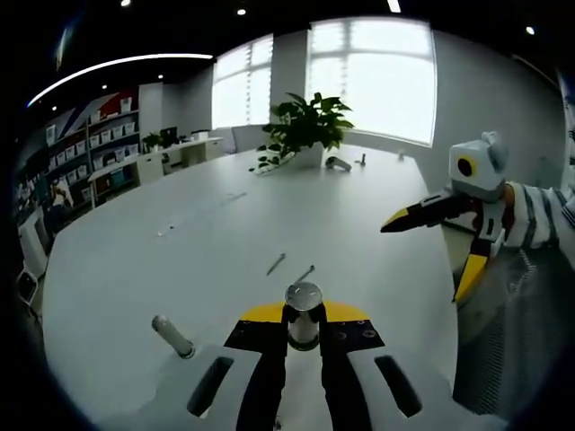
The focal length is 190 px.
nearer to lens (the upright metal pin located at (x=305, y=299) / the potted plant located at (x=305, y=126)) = upright metal pin
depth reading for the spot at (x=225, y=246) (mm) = 334
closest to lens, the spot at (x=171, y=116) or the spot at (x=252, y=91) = spot at (x=252, y=91)
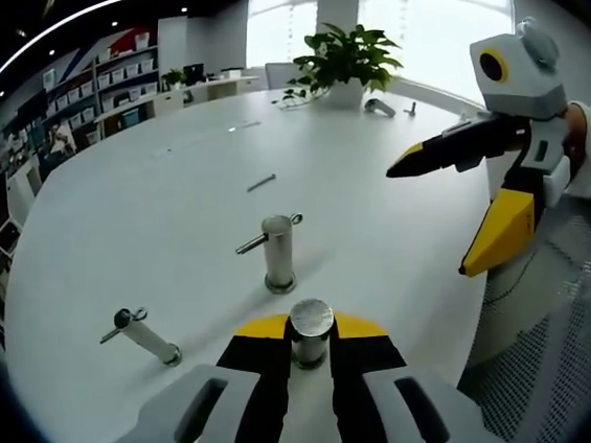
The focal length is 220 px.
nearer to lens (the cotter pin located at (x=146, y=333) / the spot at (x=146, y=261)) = cotter pin located at (x=146, y=333)
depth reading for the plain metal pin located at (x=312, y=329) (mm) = 89
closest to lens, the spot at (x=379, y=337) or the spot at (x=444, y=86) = spot at (x=379, y=337)
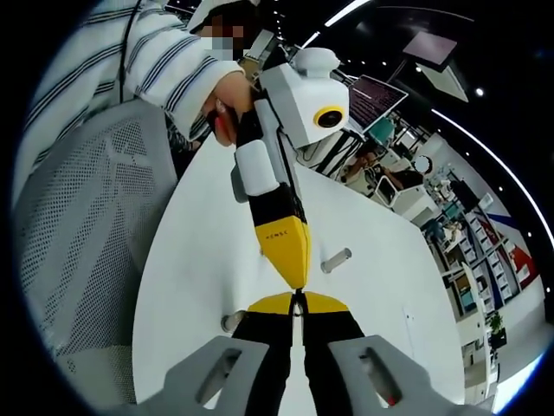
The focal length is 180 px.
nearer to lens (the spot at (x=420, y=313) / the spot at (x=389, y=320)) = spot at (x=389, y=320)
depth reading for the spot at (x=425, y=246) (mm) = 795
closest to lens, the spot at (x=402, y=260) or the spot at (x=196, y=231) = spot at (x=196, y=231)
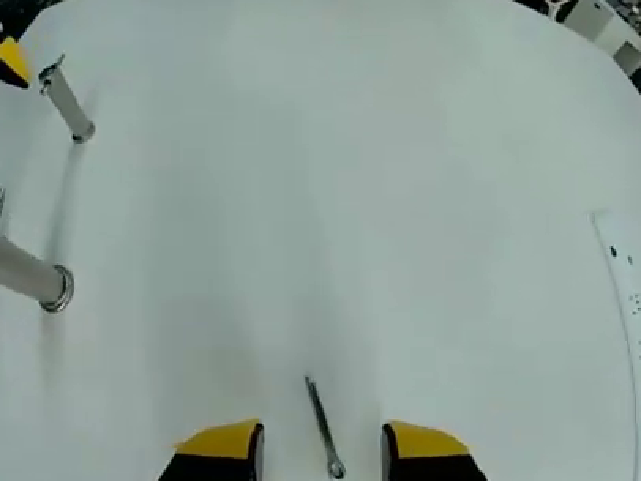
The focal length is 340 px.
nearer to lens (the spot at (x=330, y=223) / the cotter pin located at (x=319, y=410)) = cotter pin located at (x=319, y=410)
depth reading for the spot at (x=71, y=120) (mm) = 161
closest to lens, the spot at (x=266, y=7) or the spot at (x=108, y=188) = spot at (x=108, y=188)
